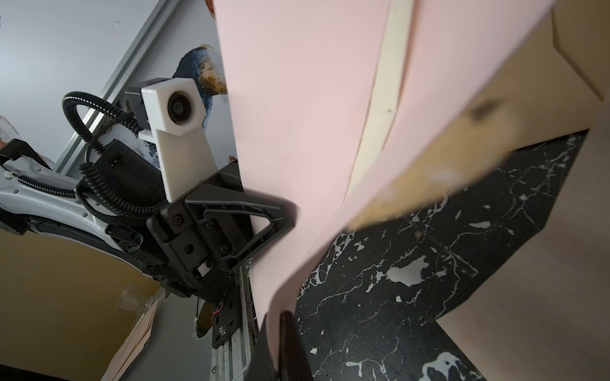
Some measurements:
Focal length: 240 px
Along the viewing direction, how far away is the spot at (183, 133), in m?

That's 0.150 m.

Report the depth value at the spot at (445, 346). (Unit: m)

0.199 m.

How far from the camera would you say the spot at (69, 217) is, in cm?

25.9 cm, roughly.

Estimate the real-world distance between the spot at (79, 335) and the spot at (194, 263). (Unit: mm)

Straight line: 1121 mm.

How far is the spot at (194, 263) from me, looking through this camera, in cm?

Looks like 16.6 cm.

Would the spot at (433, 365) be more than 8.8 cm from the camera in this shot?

yes

